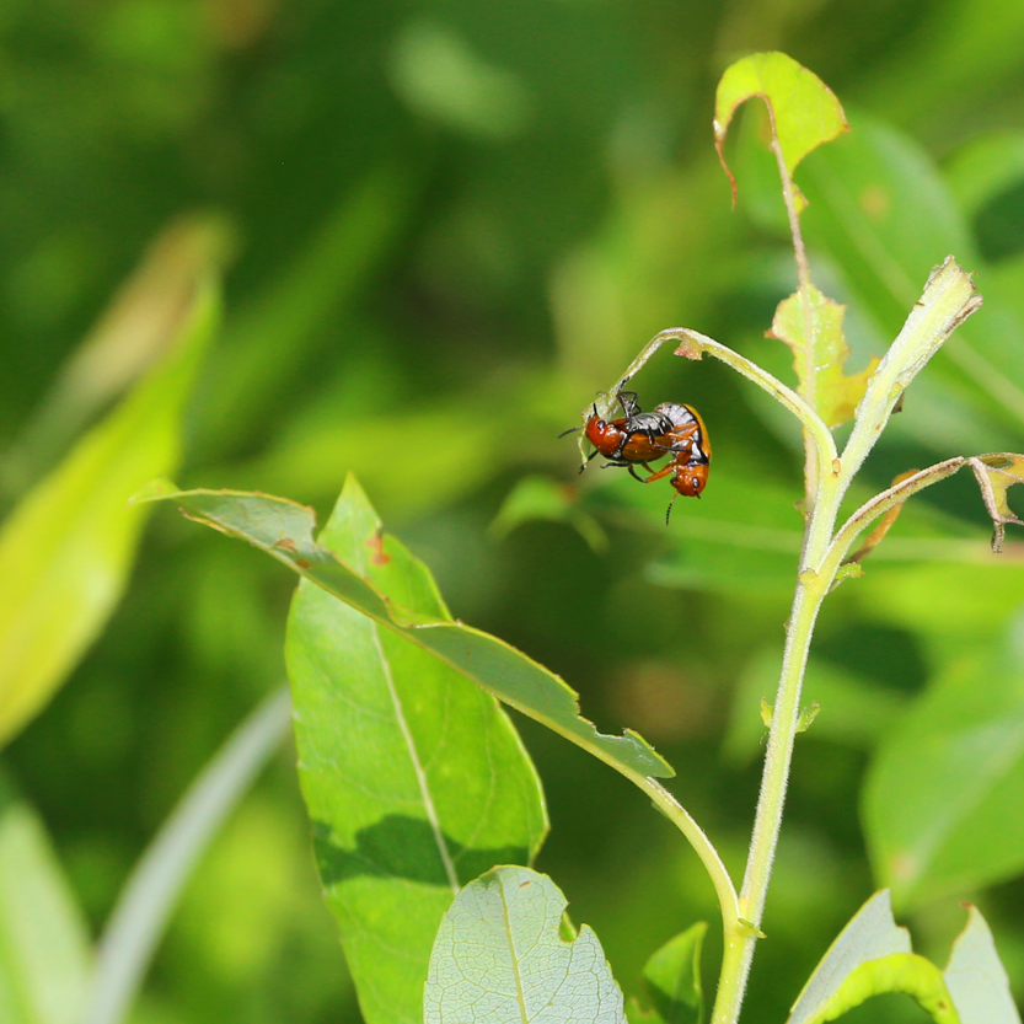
(1) Edge to edge, how wide is the mating beetle pair?
Solution: Probably around 0.9 cm.
(2) The mating beetle pair and the leaf with holes located at (411, 623): which of them is farther from the lens?
Solution: It's the mating beetle pair.
(3) Need the mating beetle pair's length.
Solution: Looks like 1.7 cm.
(4) Judging from the image, how far is the brown dried leaf tip located at (1001, 481) from the leaf with holes located at (411, 623)?
Solution: My estimate is 5.7 cm.
